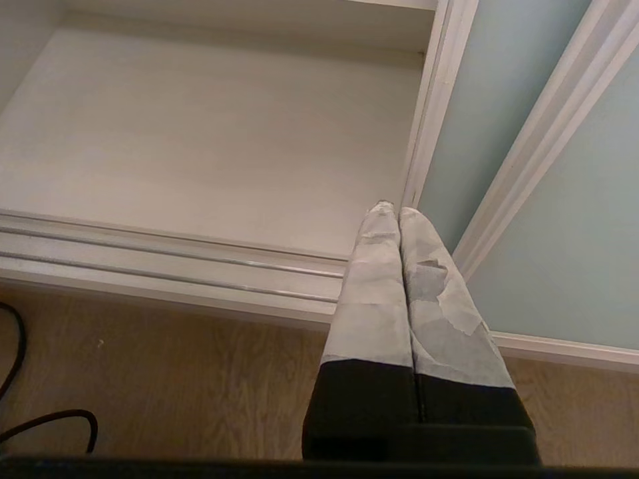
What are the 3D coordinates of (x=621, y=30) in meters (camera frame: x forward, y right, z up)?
(0.181, 0.137, 0.095)

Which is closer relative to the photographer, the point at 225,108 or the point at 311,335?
the point at 311,335

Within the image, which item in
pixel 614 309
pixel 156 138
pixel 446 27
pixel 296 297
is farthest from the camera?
pixel 156 138

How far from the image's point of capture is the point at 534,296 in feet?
1.60

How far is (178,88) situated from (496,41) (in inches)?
30.33

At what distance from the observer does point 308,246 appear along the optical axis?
72.8 centimetres

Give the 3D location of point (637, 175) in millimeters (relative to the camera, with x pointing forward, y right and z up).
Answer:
(276, 220, 45)

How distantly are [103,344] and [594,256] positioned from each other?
740mm

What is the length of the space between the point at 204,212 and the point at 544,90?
2.031 feet

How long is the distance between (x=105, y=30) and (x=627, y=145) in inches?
40.58

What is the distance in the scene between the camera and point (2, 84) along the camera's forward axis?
2.815 feet

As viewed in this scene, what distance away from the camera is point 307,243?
2.395ft

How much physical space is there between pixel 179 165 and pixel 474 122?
0.62 metres

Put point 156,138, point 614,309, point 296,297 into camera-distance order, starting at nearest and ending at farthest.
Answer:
point 614,309, point 296,297, point 156,138

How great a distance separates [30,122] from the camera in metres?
0.85

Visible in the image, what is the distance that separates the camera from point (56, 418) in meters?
0.70

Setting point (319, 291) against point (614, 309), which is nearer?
point (614, 309)

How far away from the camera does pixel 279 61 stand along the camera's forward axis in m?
0.90

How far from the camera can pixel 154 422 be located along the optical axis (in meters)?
0.69

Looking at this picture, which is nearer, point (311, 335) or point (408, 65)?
point (311, 335)

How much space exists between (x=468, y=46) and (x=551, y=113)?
62 mm

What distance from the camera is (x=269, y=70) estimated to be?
892mm

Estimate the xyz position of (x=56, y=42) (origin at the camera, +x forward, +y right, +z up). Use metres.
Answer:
(0.941, -0.552, 0.416)
